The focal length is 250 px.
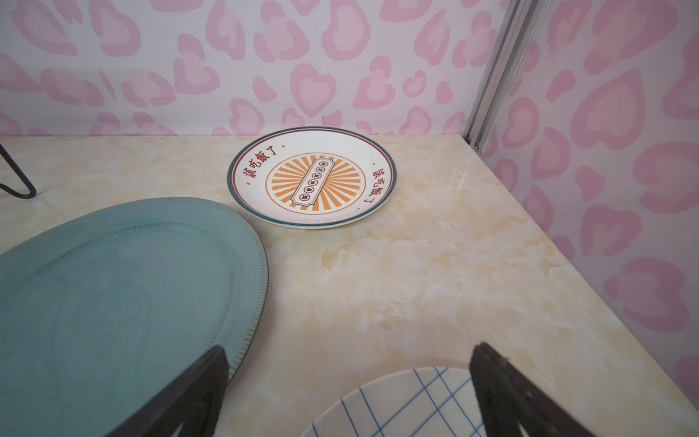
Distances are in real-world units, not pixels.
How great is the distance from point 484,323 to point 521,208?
0.17 meters

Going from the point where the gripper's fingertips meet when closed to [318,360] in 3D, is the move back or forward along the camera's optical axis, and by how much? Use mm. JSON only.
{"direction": "forward", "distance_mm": 79}

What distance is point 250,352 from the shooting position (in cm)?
17.5

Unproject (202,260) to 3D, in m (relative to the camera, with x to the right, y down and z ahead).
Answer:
(-0.130, 0.034, 0.219)

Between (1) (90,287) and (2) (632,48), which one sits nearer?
(1) (90,287)

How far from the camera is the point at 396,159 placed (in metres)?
0.36

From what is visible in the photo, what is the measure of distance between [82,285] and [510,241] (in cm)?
39.4

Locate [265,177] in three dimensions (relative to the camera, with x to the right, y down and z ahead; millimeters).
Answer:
(-105, -51, 311)

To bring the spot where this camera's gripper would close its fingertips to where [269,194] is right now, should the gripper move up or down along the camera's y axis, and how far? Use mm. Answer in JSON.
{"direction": "up", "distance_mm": 78}

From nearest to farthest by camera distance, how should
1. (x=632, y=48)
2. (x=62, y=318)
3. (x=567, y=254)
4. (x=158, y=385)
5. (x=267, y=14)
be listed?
(x=158, y=385), (x=62, y=318), (x=632, y=48), (x=567, y=254), (x=267, y=14)

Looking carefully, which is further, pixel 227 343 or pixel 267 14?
pixel 267 14

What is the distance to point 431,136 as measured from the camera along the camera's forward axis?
42.0 cm

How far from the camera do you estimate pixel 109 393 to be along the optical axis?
0.15 metres

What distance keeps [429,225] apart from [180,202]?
264mm

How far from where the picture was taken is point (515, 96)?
38.4cm

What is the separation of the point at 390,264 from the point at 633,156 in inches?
10.49

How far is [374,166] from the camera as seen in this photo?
0.33m

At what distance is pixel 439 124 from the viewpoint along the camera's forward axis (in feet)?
1.49

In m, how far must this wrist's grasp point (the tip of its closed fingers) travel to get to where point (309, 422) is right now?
0.09

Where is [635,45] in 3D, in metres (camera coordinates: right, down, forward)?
(0.283, -0.161, 0.241)

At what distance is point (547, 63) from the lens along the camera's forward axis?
13.06 inches

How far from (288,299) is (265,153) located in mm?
205

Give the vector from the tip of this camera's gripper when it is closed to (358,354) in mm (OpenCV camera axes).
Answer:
(9, 41, 82)

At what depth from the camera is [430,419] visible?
5.80 inches

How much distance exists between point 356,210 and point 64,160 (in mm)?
400

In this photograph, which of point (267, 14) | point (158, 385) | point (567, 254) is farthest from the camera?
point (267, 14)

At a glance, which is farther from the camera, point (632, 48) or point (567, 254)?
point (567, 254)
